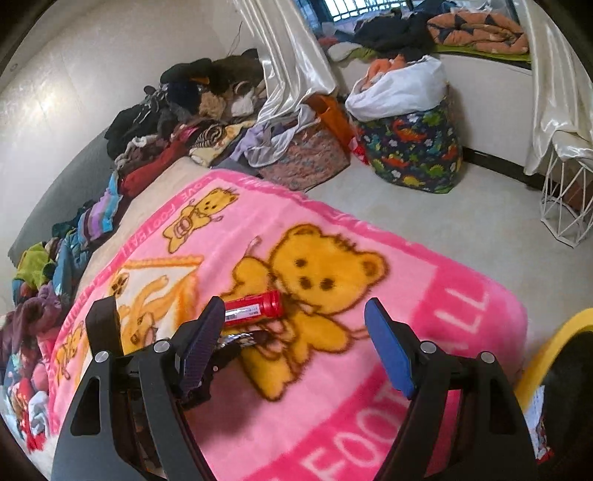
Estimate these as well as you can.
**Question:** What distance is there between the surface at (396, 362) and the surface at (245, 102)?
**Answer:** ~64.5 in

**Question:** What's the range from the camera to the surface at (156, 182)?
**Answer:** ~43.5 in

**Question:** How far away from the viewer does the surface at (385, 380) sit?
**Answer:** ~6.5 in

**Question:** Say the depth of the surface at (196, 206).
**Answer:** ~22.1 in

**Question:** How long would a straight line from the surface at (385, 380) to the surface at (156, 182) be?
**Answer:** ~54.0 in

